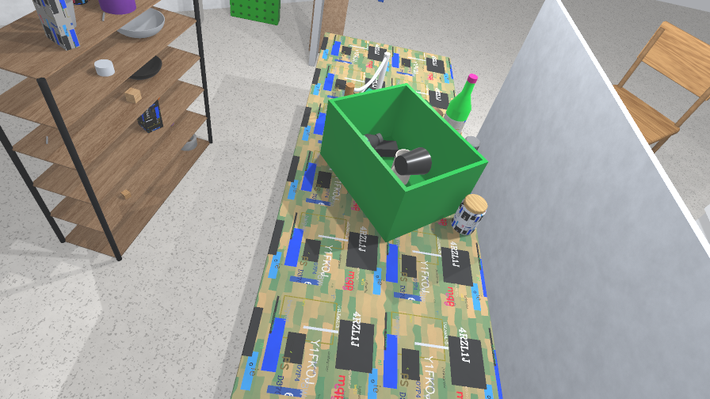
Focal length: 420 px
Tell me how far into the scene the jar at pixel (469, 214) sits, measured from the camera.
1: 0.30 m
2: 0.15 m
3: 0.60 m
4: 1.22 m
4
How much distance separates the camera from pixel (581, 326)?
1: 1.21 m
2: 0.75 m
1
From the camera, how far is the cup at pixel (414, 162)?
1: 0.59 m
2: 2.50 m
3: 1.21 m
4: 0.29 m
3
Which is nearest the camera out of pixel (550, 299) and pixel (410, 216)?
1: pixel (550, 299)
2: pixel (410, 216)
2
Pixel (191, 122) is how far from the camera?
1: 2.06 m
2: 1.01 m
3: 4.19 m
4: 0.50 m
1
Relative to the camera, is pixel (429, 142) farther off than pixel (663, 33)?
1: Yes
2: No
2
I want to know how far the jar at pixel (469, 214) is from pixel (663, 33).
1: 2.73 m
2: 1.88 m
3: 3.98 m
2
